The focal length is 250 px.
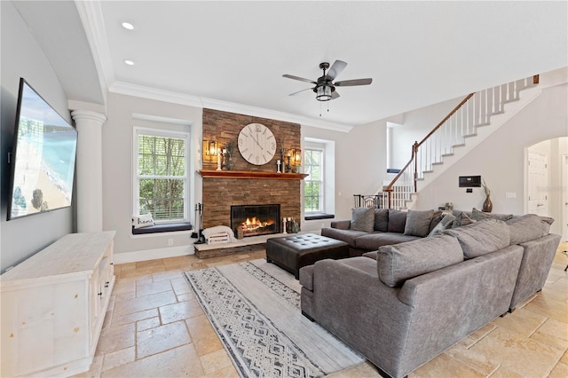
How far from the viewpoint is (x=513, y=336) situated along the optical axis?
81.7 inches

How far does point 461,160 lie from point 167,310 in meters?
6.68

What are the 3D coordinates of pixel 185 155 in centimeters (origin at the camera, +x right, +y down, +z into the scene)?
(-199, -67, 500)

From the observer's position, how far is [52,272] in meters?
1.69

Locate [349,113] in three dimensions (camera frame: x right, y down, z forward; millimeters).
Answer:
(1459, -1697, 5578)

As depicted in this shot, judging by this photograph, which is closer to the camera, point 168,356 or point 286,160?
point 168,356

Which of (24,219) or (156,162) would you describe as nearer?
(24,219)

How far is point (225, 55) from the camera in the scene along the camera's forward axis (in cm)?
314

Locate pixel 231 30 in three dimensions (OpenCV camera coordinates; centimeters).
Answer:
(-56, -167, 263)

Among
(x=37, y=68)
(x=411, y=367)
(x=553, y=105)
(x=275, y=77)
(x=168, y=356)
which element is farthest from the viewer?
(x=553, y=105)

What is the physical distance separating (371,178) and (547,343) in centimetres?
561

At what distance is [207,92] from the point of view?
439cm

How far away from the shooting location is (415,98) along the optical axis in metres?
4.55

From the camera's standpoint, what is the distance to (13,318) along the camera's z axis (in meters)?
1.55

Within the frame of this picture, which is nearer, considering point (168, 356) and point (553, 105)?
point (168, 356)

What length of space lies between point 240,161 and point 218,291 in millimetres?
2858

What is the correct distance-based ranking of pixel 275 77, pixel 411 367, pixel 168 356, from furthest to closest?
pixel 275 77 → pixel 168 356 → pixel 411 367

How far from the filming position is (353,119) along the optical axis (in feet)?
20.0

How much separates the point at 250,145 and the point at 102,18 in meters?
3.15

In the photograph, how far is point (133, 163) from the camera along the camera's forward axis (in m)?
4.48

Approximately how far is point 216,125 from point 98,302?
3.59 metres

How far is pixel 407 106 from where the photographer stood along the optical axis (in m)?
4.96

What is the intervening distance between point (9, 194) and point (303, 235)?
137 inches
